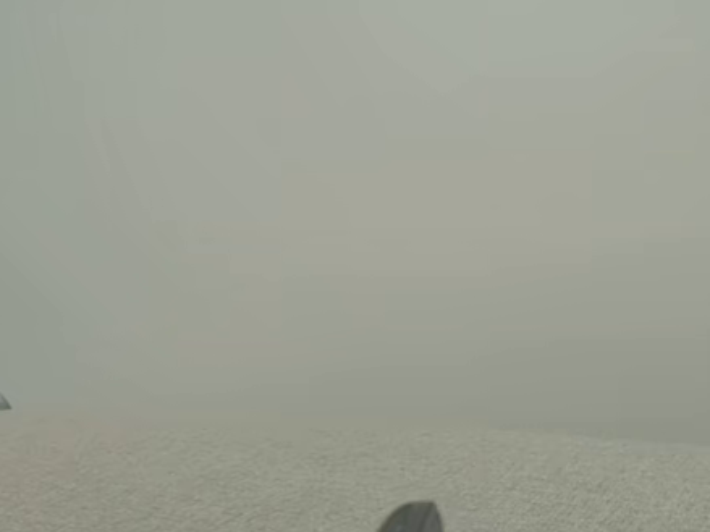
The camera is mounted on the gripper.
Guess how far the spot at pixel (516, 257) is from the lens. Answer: 0.669 m
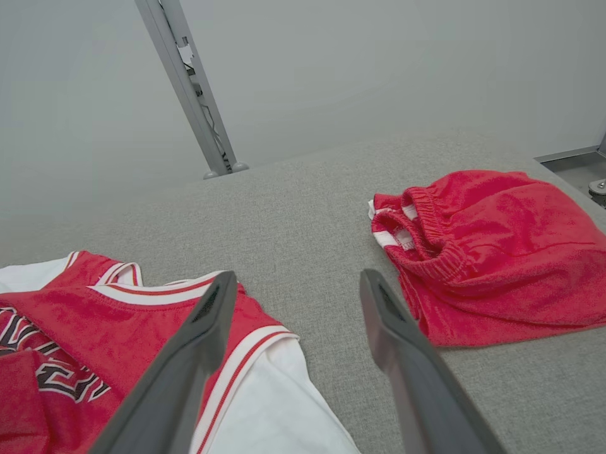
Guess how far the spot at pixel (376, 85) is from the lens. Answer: 0.684 m
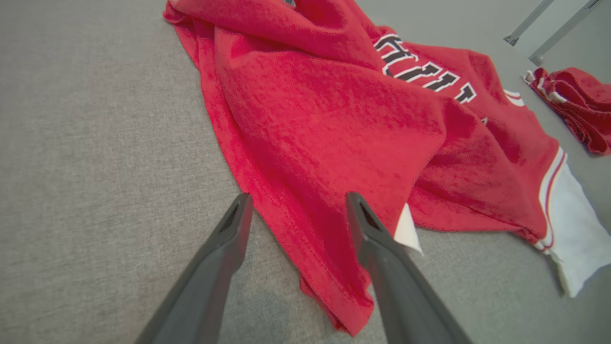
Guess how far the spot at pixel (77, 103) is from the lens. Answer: 0.149 m
